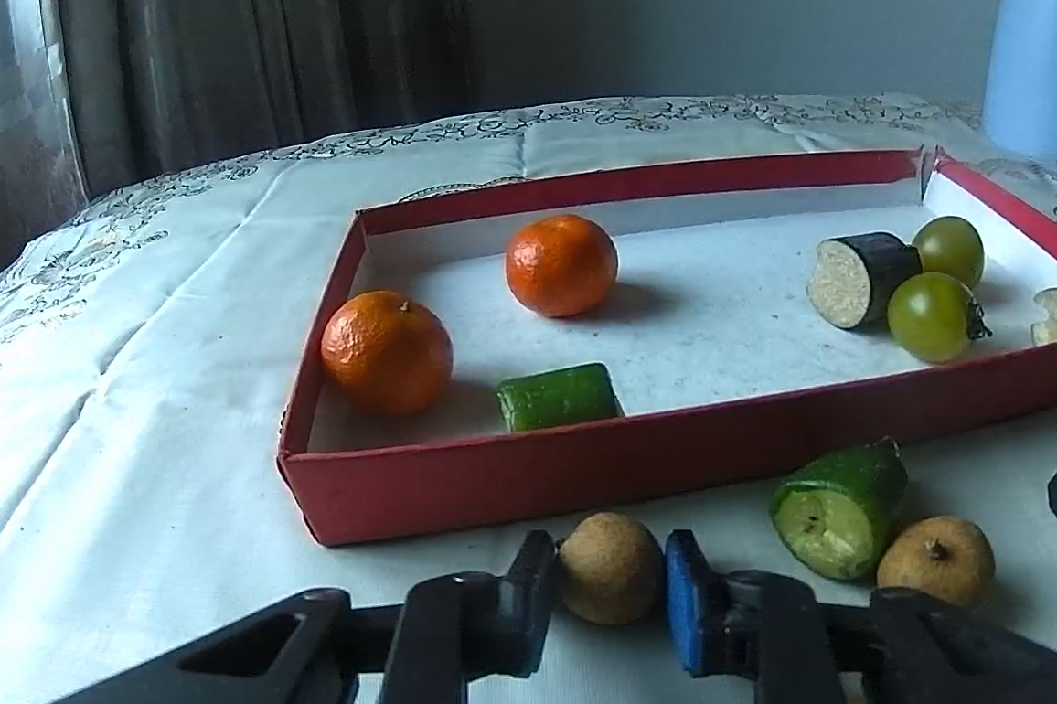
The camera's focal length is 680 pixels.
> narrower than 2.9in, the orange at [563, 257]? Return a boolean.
True
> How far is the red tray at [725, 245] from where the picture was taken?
12.8in
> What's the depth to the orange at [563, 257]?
10.1in
